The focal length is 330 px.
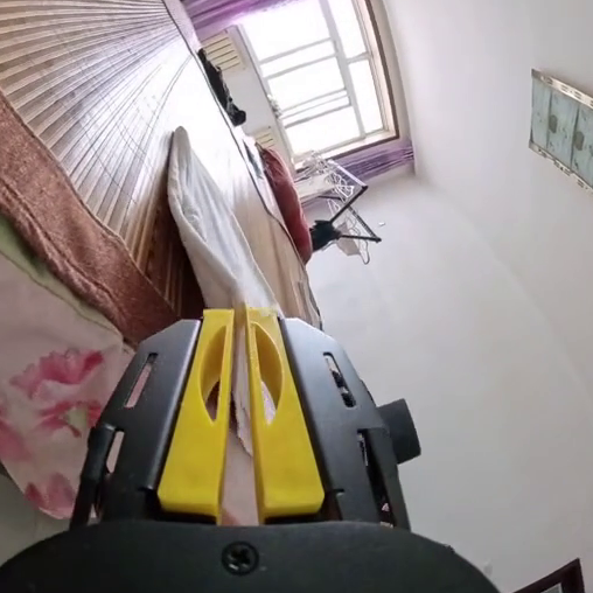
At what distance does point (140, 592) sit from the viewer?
3.5cm

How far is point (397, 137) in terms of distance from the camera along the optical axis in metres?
5.118

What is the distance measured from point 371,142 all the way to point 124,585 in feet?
19.223

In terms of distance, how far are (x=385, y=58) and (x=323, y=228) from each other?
2.987 meters

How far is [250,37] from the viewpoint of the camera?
12.452ft

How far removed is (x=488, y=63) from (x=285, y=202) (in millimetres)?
2881

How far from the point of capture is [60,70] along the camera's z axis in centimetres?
23.2

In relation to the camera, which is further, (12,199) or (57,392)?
(57,392)

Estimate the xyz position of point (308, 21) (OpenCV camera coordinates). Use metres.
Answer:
(0.350, -3.913, 3.806)

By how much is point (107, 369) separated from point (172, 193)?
27.6cm

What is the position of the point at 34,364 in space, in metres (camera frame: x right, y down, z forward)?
(-0.196, 0.051, 0.192)

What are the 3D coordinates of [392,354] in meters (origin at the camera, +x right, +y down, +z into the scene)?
(1.189, 0.687, 3.940)

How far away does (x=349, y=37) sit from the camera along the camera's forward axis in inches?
161.52

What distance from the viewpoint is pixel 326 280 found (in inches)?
189.91

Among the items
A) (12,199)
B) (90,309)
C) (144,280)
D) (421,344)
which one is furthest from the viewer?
(421,344)

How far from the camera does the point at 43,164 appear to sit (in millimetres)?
189

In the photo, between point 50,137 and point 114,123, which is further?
point 114,123

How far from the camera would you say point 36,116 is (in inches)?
7.47

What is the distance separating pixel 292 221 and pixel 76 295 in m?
2.155

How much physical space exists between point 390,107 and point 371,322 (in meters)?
3.419

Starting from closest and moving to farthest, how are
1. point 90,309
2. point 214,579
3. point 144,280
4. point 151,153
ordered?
1. point 214,579
2. point 90,309
3. point 144,280
4. point 151,153

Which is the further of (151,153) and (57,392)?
(151,153)

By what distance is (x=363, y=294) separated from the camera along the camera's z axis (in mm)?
4509
